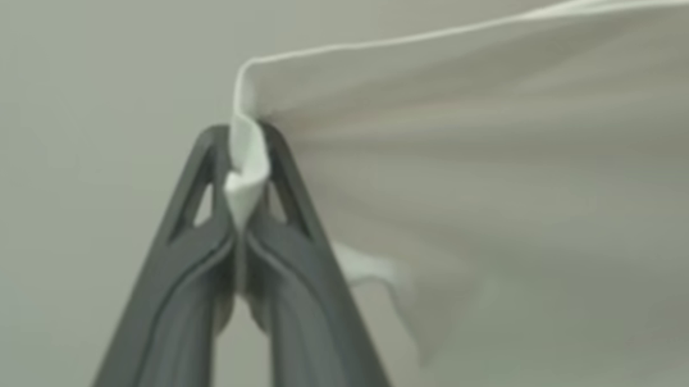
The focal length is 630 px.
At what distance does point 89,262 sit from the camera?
0.39m

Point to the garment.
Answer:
(676, 201)

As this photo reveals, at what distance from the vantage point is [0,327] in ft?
1.19

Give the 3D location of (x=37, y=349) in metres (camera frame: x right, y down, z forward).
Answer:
(-0.194, 0.101, 0.385)

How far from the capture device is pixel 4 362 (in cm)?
37.2

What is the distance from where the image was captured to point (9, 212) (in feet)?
1.13

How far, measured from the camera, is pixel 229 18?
1.197 ft

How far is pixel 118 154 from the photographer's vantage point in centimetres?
36.9

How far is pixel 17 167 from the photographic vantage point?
340 mm

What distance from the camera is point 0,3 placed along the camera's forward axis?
1.031 feet

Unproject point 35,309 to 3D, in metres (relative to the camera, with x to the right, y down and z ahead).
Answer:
(-0.192, 0.075, 0.374)
